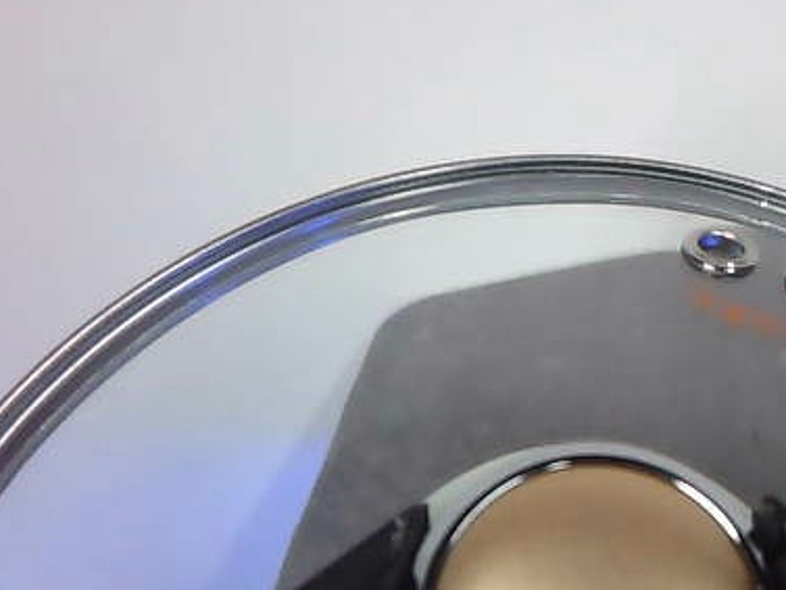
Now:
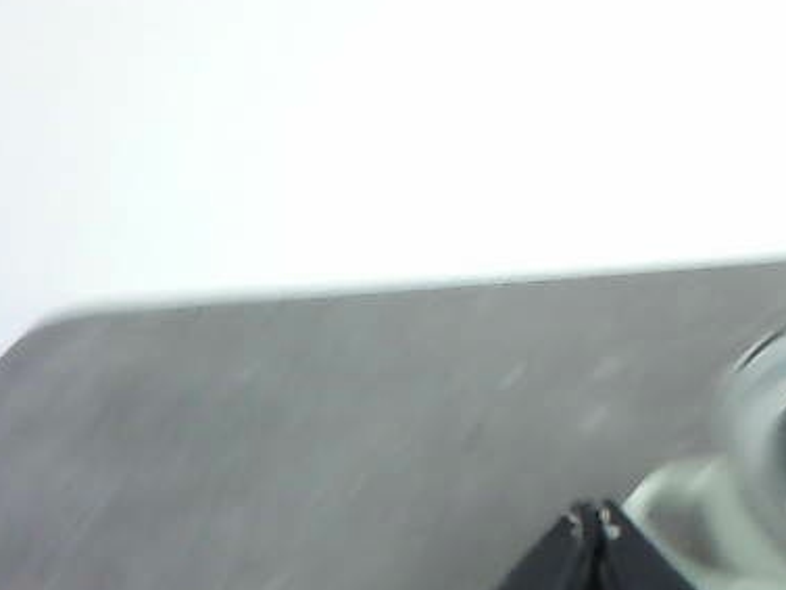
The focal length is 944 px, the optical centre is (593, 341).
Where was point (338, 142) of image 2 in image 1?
[600, 148]
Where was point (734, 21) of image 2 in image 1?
out of view
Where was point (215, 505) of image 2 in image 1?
hidden
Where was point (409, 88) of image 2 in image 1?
[657, 89]
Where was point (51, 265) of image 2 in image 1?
[385, 287]
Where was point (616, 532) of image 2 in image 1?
on the gripper
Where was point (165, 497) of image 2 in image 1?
hidden
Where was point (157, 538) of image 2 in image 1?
hidden
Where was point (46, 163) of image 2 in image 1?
hidden
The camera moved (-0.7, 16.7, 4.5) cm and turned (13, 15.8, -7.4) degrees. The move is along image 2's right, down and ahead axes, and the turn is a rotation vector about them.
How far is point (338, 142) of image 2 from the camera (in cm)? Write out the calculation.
Match in image 1: (600, 148)
Lens distortion: small
Corrected for the turn = (600, 148) rotated by (-13, -15.8, 7.4) degrees = (347, 348)
Parallax in y = 348 - 142 = 206 px
Pixels from centre = 348 - 341 = 7 px
Depth = (focal length × move down - pixels from centre × move ahead) / parallax = (944 × 16.7 - 7 × 4.5) / 206 = (15764.8 - 31.5) / 206 = 15733.3 / 206 = 76.4 cm
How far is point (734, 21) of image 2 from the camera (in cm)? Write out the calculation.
Match in image 1: out of view, so can't triangulate
Depth ≈ 76.3 cm
